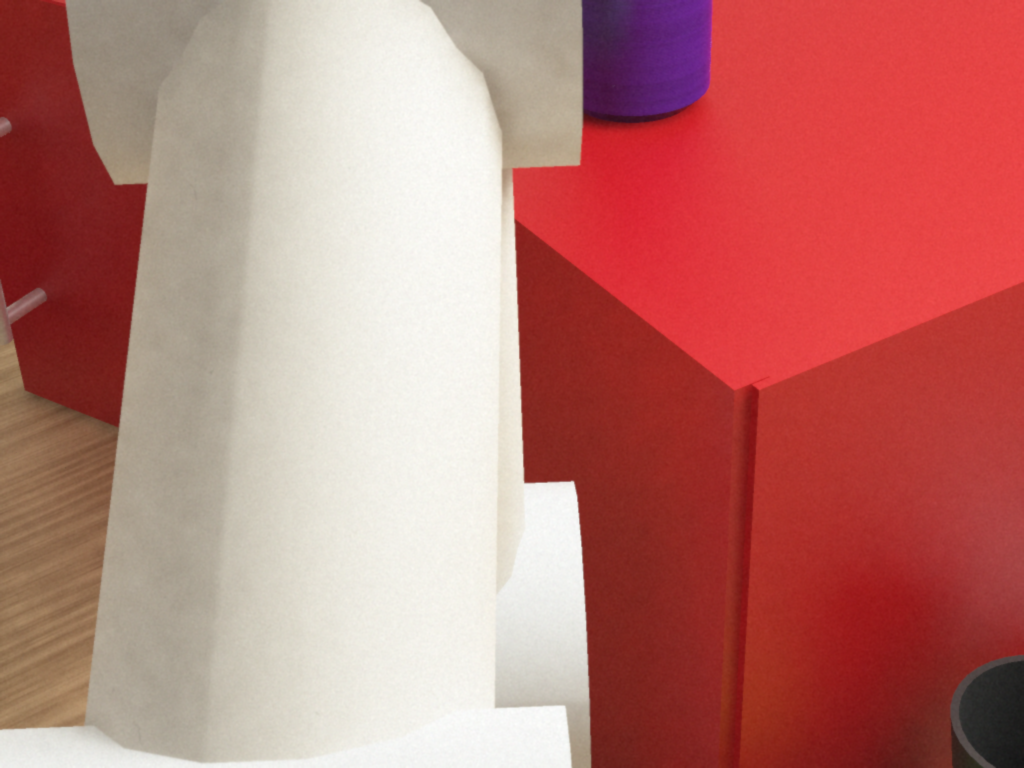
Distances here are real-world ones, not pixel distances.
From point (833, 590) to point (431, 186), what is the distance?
0.990 feet

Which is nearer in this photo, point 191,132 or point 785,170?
point 191,132

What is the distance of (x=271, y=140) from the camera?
0.39m

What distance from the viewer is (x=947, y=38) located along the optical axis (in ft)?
2.54

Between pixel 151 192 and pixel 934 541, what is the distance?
35.6 cm

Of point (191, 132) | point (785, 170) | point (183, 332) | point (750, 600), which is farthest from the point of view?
point (785, 170)

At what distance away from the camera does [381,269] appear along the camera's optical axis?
1.250 feet

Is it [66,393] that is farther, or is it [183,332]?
[66,393]

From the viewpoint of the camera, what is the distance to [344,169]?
0.39 meters

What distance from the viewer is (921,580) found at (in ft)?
2.21

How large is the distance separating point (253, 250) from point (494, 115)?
80mm

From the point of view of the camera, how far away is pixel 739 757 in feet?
2.18

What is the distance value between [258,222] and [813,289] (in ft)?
0.92

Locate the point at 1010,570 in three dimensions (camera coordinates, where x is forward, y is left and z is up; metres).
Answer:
(0.701, -0.186, -0.070)

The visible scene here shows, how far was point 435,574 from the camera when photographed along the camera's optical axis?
1.182 ft

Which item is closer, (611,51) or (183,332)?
(183,332)

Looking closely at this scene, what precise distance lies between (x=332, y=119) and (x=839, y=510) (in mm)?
291

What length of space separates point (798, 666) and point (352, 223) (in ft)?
1.09

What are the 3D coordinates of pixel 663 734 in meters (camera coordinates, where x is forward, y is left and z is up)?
(0.697, -0.056, -0.130)

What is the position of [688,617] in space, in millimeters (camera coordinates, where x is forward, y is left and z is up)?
(648, -61, -81)

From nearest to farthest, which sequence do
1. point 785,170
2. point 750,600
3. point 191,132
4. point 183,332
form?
point 183,332 < point 191,132 < point 750,600 < point 785,170

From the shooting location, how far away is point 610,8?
68.8 cm

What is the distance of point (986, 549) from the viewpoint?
685 millimetres
